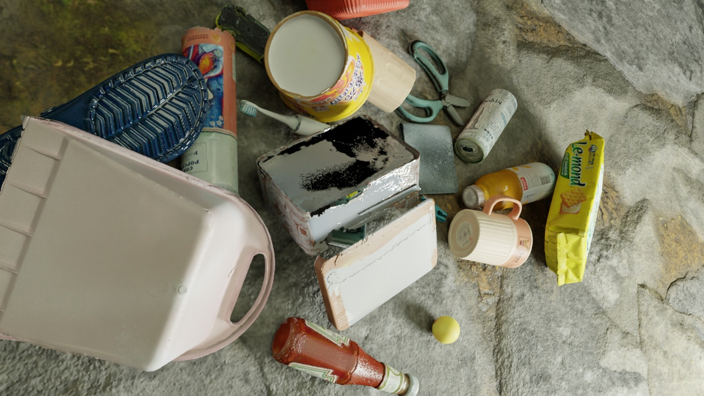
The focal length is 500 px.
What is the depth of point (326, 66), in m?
0.611
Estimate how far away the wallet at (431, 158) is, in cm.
82.6
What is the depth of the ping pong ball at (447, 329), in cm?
74.8
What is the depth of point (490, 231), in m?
0.761
